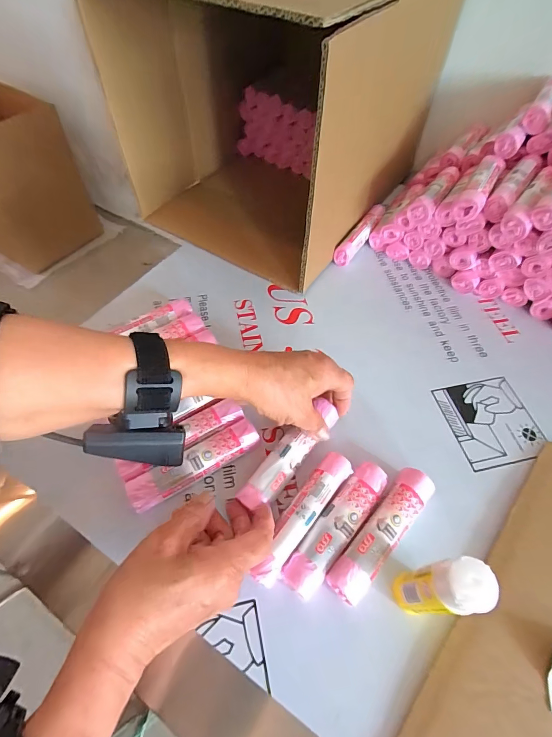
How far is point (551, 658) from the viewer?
0.876ft

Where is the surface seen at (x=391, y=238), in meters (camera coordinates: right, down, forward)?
(0.159, -0.179, 0.507)

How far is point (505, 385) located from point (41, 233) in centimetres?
117.0

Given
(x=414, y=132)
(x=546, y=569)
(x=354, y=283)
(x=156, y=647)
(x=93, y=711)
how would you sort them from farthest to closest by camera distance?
(x=414, y=132)
(x=354, y=283)
(x=546, y=569)
(x=156, y=647)
(x=93, y=711)

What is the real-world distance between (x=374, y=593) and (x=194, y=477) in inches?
6.91

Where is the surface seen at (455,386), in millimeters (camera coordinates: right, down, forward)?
(200, 20, 409)

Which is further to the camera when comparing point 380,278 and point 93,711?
point 380,278

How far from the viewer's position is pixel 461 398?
1.318ft

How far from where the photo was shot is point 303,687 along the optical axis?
10.30 inches

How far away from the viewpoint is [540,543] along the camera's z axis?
31.8 centimetres

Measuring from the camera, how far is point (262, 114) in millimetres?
616

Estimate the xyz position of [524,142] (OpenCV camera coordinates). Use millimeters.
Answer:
(310, -282, 457)

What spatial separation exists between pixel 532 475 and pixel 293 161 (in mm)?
578

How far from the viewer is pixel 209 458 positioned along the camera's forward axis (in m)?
0.328

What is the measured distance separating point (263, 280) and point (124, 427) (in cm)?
29.8

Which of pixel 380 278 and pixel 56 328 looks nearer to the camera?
pixel 56 328

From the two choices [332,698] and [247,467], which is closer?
[332,698]

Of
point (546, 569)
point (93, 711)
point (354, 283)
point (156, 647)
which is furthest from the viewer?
point (354, 283)

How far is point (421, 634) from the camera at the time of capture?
277 mm

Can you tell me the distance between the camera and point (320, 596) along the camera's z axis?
0.293 meters

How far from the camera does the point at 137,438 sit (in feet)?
0.867

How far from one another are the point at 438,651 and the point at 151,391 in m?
0.283

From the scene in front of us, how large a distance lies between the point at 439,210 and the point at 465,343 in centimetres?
16.4
